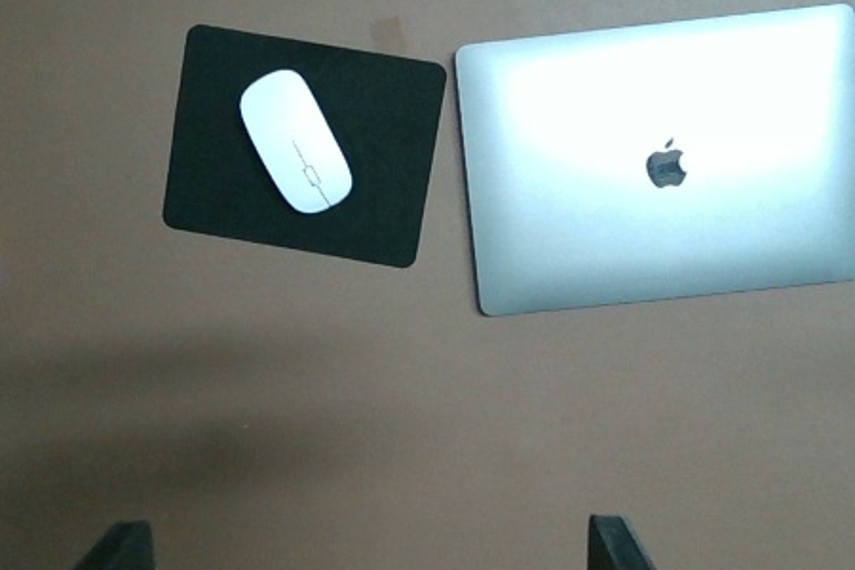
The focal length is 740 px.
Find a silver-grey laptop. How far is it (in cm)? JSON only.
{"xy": [658, 162], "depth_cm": 56.5}
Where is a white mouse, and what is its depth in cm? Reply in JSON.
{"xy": [299, 152], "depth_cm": 55.5}
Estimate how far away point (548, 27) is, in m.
0.563
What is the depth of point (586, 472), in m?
0.595
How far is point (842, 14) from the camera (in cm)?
55.0
